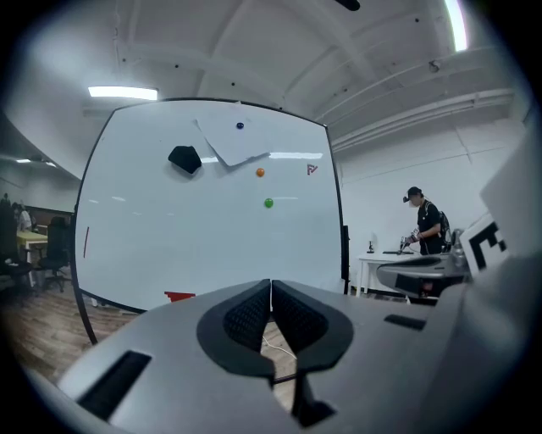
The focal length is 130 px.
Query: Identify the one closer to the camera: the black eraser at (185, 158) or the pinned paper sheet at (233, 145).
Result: The black eraser.
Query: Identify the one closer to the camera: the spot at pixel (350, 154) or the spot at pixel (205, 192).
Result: The spot at pixel (205, 192).
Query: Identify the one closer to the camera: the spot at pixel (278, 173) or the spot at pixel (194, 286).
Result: The spot at pixel (194, 286).
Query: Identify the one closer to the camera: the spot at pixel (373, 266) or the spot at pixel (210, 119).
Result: The spot at pixel (210, 119).
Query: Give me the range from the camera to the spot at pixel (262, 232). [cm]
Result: 42.9 cm.
